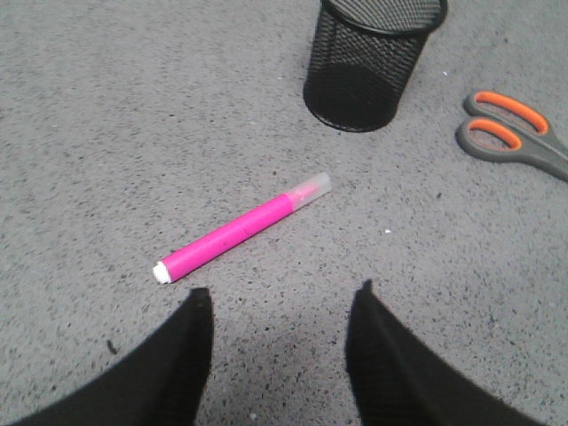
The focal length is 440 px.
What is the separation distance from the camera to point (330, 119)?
351mm

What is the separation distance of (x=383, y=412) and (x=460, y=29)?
1.470 ft

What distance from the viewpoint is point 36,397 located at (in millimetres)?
230

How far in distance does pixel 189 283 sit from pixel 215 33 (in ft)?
0.802

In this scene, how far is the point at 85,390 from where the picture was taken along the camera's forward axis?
0.222 ft

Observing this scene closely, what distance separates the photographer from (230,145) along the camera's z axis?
335 mm

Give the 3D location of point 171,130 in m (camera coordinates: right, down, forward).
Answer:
(-0.086, -0.049, 0.336)

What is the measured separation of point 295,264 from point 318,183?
0.199 feet

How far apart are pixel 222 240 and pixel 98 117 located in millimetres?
148

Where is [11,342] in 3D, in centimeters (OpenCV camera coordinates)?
(-15.1, 8.1, 24.3)

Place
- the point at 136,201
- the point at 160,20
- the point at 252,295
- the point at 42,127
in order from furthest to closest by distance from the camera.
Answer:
the point at 160,20, the point at 42,127, the point at 136,201, the point at 252,295

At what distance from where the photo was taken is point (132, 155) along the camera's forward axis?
32.0cm

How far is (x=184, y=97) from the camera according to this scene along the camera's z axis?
357mm

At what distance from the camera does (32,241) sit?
276mm

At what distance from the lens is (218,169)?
0.321 meters

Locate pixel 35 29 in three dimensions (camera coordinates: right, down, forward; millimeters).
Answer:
(-216, -144, 383)

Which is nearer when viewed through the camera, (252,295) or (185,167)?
(252,295)

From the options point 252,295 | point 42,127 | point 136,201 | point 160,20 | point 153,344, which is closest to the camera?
point 153,344

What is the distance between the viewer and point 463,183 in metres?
0.337

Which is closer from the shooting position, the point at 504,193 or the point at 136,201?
the point at 136,201

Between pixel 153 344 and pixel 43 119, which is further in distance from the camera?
pixel 43 119

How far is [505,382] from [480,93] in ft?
0.777

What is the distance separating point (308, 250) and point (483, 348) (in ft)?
0.397
